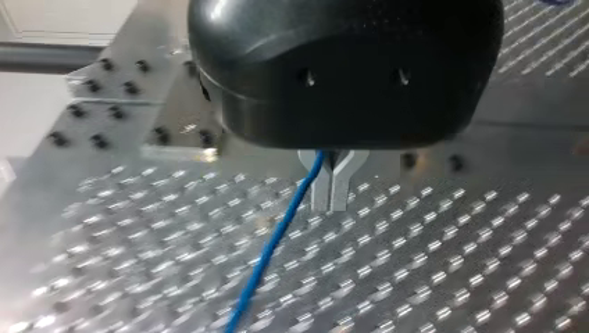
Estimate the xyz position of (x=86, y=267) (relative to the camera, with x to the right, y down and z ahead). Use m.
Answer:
(-0.115, 0.047, 0.229)

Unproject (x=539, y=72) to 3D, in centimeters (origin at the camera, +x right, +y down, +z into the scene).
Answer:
(20.2, -9.0, 35.6)

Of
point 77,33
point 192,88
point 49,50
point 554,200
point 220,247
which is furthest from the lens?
point 77,33

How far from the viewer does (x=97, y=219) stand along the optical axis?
24.9cm

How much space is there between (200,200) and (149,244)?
0.133 ft

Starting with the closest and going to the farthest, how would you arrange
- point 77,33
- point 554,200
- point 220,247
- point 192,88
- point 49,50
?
point 220,247, point 554,200, point 192,88, point 49,50, point 77,33

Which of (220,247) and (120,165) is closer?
(220,247)

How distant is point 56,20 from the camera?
1597 millimetres

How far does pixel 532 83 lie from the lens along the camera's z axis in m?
0.346

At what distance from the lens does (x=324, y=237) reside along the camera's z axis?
244 mm

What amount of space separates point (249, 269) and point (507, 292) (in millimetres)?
138

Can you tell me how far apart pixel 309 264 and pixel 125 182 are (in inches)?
5.11

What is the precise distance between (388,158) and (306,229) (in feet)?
0.268

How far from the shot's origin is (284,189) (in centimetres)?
26.7

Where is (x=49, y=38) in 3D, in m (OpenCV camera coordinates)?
(-0.969, -0.550, 1.641)

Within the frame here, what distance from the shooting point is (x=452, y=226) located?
0.822 ft

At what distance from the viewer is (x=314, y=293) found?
8.69 inches

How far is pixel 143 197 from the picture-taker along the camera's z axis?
0.856 ft

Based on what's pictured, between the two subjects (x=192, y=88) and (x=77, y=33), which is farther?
(x=77, y=33)

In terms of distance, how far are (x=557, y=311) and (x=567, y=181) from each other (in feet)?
0.324

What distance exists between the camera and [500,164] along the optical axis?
285mm

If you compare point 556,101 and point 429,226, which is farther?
point 556,101

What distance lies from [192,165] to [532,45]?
0.323 metres
